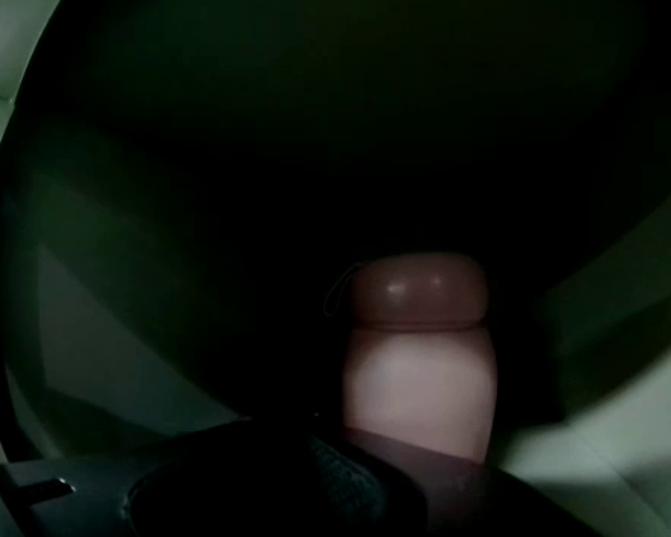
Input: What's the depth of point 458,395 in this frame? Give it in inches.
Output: 3.5 inches
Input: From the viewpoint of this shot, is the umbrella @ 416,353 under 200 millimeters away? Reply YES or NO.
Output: YES
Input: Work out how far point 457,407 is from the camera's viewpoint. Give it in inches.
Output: 3.4 inches
